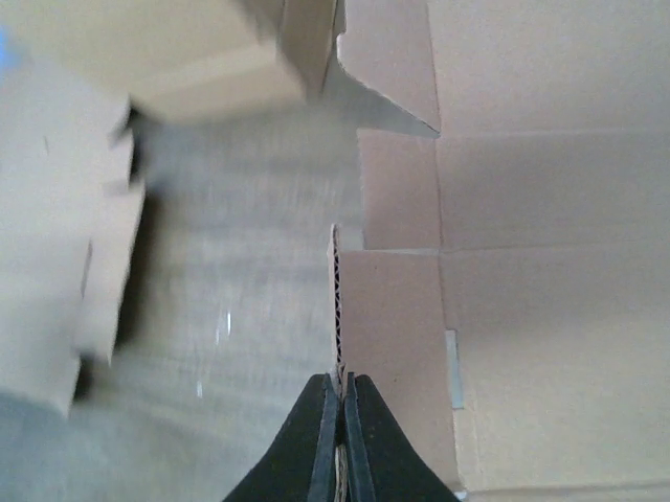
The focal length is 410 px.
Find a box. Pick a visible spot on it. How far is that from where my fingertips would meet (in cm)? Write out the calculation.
Where the fingertips would meet: pixel (339, 398), depth ≈ 9.5 cm
Box: pixel (205, 60), depth ≈ 32.1 cm
Forward = object depth - fingertip depth = 32.1 - 9.5 = 22.6 cm
Right of the fingertips ≈ -10.2 cm
Down from the fingertips ≈ -18.6 cm
Distance = √(forward² + right² + down²) = √(22.6² + (-10.2)² + (-18.6)²) = 31.0 cm
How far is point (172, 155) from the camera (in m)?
0.43
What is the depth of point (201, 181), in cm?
40.4
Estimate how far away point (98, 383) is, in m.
0.42
